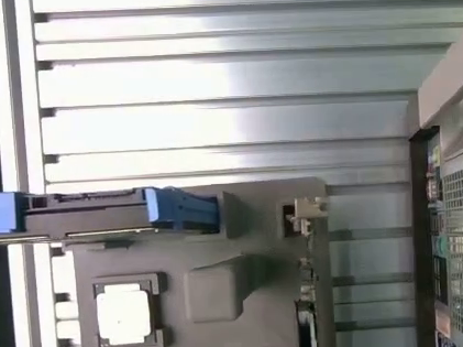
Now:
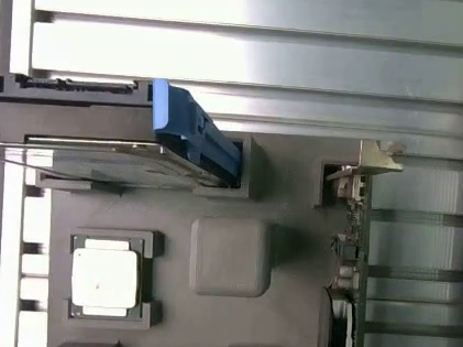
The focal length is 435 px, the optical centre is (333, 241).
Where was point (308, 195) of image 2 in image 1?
[274, 230]
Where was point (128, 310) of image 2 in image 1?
[145, 337]
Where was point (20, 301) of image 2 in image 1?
[58, 340]
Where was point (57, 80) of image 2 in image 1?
[82, 193]
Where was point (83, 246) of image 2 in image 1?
[103, 291]
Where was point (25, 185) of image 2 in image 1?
[51, 248]
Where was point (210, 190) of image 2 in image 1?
[198, 236]
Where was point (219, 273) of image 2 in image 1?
[205, 307]
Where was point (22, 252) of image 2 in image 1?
[55, 302]
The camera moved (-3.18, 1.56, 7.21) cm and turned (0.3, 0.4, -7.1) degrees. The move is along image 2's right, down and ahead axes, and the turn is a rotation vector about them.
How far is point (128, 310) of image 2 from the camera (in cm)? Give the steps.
Same point in image 1: (145, 337)
Lens distortion: small
Without the rotation = (145, 337) rotated by (-0.3, -0.4, 7.1) degrees = (131, 315)
Shift in y = 315 - 310 = 5 px, too small to triangulate
Estimated depth ≈ 28.2 cm
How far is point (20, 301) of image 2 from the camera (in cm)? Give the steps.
Same point in image 1: (58, 340)
Lens distortion: too large to triangulate
Estimated depth ≈ 30.1 cm
